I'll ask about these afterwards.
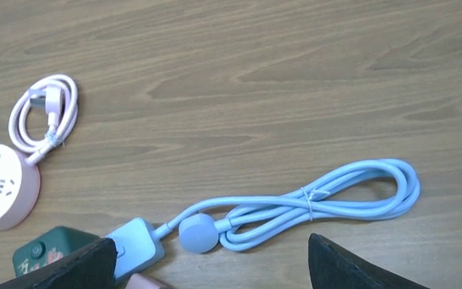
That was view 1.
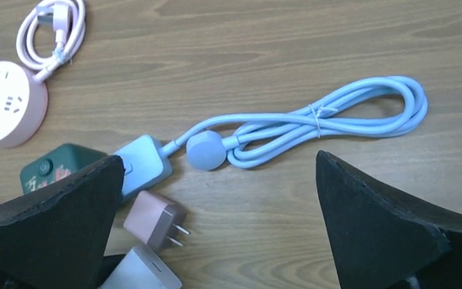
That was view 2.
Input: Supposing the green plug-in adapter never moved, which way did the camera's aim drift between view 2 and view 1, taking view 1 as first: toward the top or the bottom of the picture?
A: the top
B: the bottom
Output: B
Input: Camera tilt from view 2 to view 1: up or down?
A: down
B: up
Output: B
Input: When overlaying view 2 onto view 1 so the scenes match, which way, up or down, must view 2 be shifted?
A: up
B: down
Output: B
